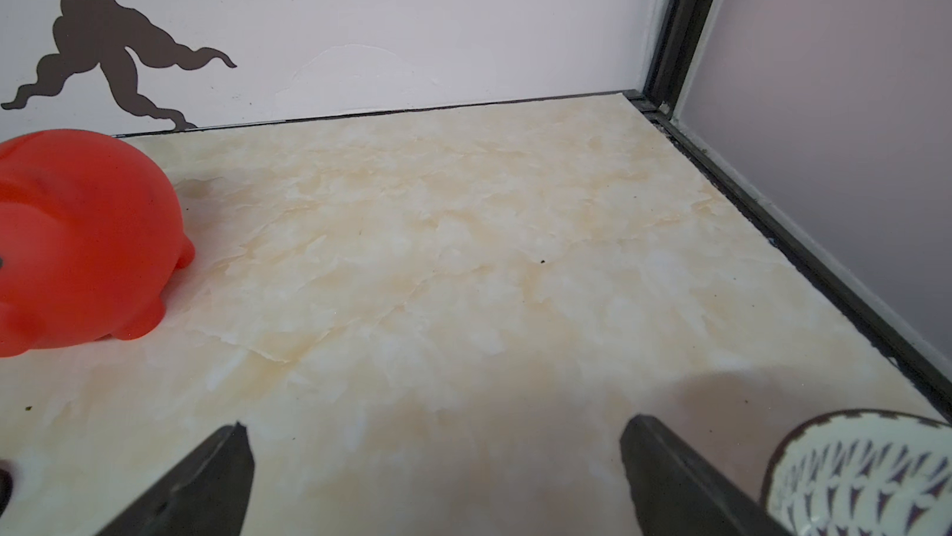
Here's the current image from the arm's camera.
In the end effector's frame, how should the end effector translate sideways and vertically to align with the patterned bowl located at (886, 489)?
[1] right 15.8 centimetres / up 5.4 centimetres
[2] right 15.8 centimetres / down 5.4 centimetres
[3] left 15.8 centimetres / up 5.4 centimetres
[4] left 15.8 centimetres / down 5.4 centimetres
2
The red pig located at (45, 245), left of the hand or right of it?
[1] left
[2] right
1
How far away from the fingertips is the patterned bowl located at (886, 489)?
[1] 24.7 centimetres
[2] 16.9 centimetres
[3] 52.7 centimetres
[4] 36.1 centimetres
2
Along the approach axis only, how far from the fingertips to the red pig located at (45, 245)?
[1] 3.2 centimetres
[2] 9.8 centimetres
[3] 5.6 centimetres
2
